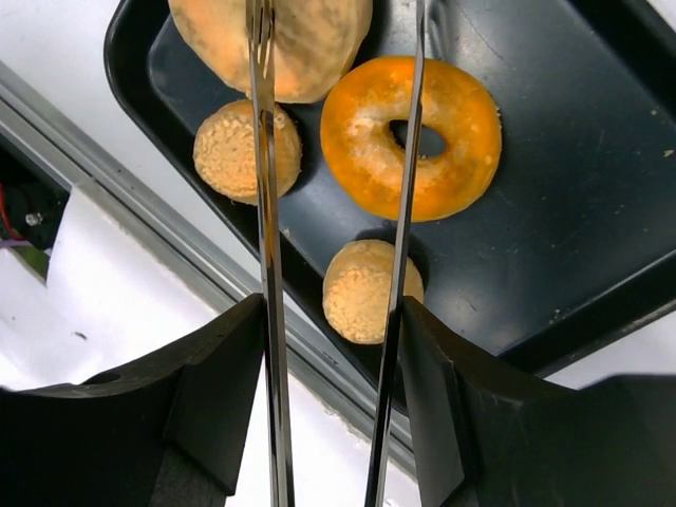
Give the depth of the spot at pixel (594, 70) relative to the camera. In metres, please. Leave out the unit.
0.205

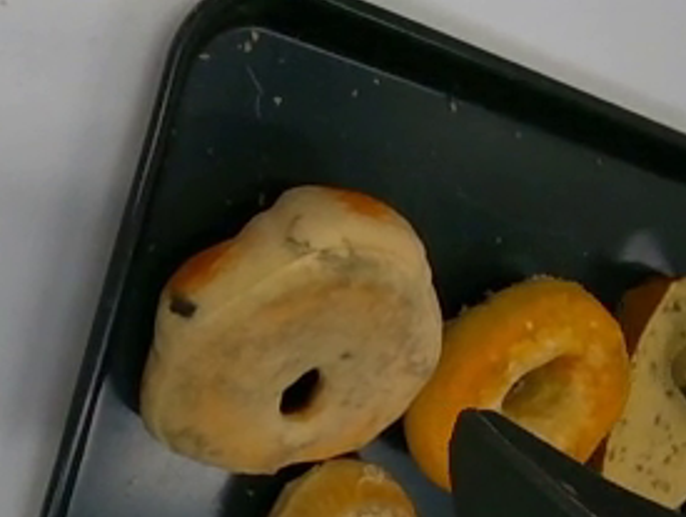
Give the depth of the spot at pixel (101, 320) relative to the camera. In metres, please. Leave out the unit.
0.309

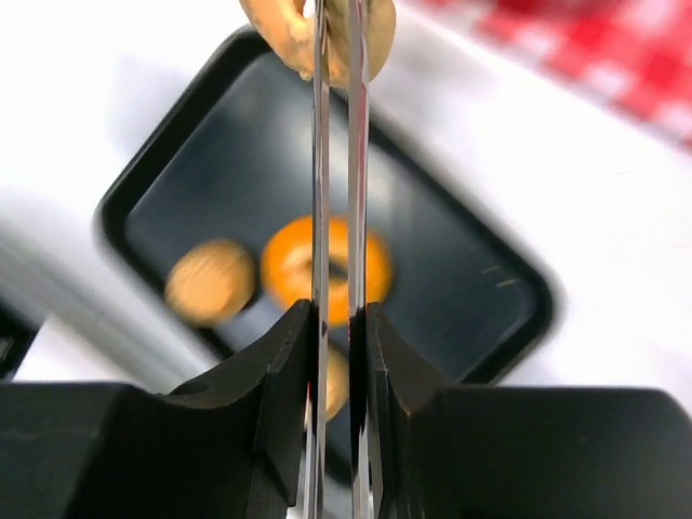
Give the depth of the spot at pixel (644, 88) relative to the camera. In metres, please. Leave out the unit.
0.299

